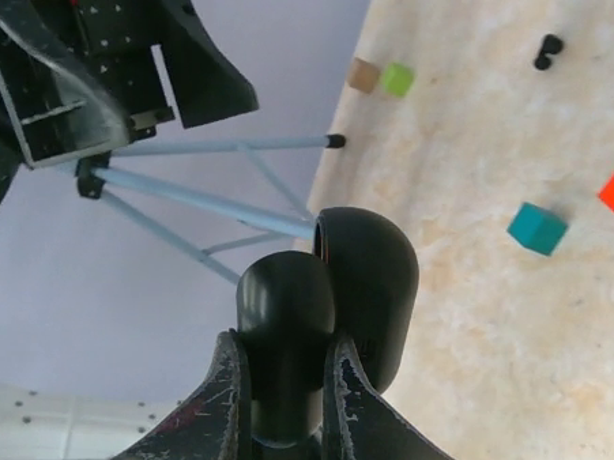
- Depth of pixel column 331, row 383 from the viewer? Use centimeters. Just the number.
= 10.7
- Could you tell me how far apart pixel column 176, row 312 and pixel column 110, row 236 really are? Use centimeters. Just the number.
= 14.8
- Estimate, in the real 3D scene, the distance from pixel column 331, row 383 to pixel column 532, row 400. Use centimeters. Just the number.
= 33.0
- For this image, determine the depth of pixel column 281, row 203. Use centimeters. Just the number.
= 89.3
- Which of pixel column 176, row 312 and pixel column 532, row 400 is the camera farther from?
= pixel column 176, row 312
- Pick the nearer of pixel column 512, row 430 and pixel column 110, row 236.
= pixel column 512, row 430
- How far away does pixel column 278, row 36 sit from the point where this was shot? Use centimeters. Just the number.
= 82.1
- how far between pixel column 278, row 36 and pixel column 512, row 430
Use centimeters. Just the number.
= 61.2
